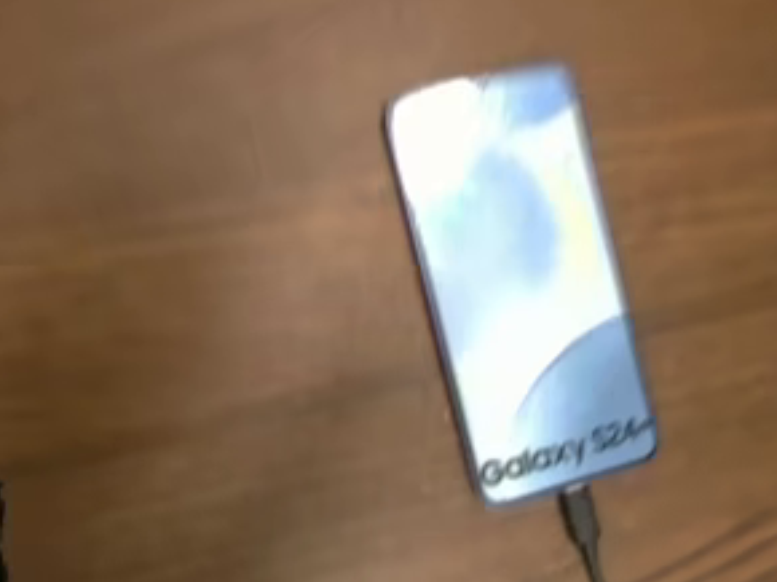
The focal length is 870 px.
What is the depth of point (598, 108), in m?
0.346
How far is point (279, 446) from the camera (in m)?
0.315
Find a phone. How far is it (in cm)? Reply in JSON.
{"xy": [483, 130], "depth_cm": 32.7}
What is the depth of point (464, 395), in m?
0.323
